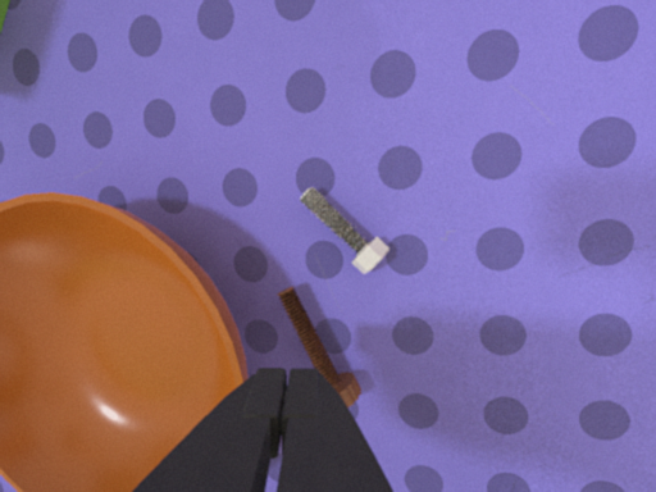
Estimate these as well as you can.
The picture puts the spot at pixel column 108, row 30 at a depth of 15 cm.
The z-distance from the camera to the bolt seen at column 317, row 350 is 14 cm.
From the lens, the bowl seen at column 103, row 345 is about 18 cm away.
Looking through the camera, the spot at pixel column 615, row 98 is about 11 cm away.
The distance between the lens and the spot at pixel column 28, row 117 is 17 cm.
Measured point to point, the bowl seen at column 103, row 345 and the bolt seen at column 317, row 350 are 12 cm apart.
Along the camera's viewing axis, the spot at pixel column 632, row 119 is 11 cm out.
The real-world distance between the spot at pixel column 632, row 119 and the spot at pixel column 295, row 272 is approximately 13 cm.
